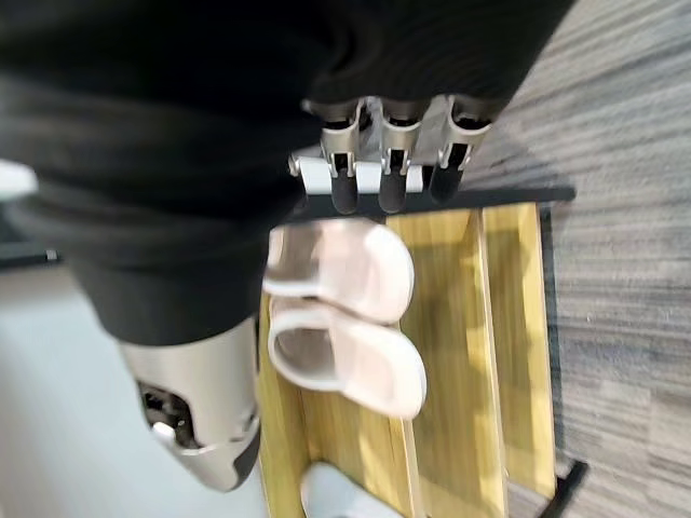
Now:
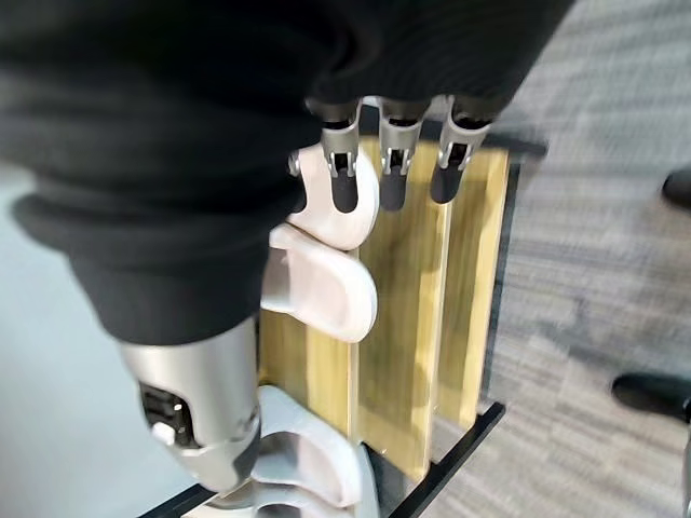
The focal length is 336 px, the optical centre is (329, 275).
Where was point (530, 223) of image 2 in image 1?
[574, 263]
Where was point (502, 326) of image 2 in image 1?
[566, 374]
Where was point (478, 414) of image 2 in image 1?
[558, 477]
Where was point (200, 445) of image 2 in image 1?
on the gripper
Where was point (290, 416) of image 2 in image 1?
[347, 499]
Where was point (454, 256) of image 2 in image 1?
[498, 305]
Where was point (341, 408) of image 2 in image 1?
[402, 488]
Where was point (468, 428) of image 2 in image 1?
[548, 495]
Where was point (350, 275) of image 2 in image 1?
[394, 348]
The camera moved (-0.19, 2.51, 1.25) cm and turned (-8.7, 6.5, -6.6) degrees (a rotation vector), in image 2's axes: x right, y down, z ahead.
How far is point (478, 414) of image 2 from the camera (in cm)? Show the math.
In image 1: (558, 477)
Lens distortion: small
Corrected for the turn = (558, 477) rotated by (8.7, -6.5, 6.6) degrees = (473, 422)
Disparity in y = 422 - 414 = 8 px, too small to triangulate
Estimated depth ≈ 68.5 cm
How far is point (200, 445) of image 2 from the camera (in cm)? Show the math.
In image 1: it moves with the camera, so can't triangulate
Estimated depth ≈ 6.6 cm
